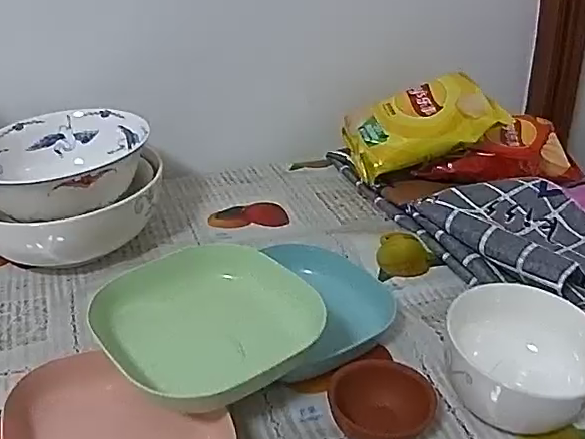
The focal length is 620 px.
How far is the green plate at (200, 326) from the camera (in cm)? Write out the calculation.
Actual size ≈ 13.7 cm
Opposite edges: (119, 367), (299, 277)
Size in pixels = sqrt((299 - 119)^2 + (367 - 277)^2) = 201 px
Depth = focal length * actual size / size in pixels = 620 * 13.7 / 201 = 42.3 cm
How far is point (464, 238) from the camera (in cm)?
53.0
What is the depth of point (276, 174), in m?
0.710
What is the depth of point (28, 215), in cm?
50.5
